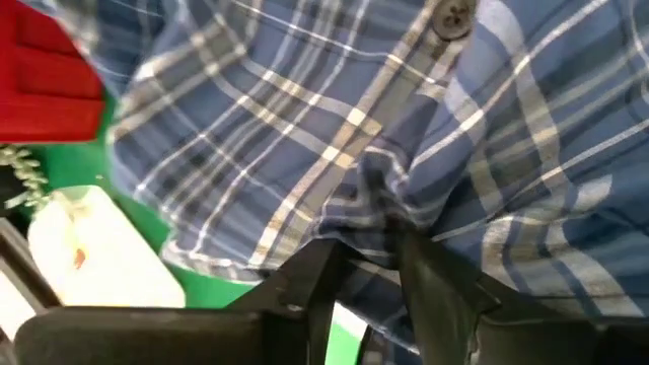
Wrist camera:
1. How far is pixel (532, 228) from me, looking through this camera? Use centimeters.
10.4
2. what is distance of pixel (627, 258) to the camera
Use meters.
0.098
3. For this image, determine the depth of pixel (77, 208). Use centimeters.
26.8
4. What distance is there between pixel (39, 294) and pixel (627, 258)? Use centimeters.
50.3
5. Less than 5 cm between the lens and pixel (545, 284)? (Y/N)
N
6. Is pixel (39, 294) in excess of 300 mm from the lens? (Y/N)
Y
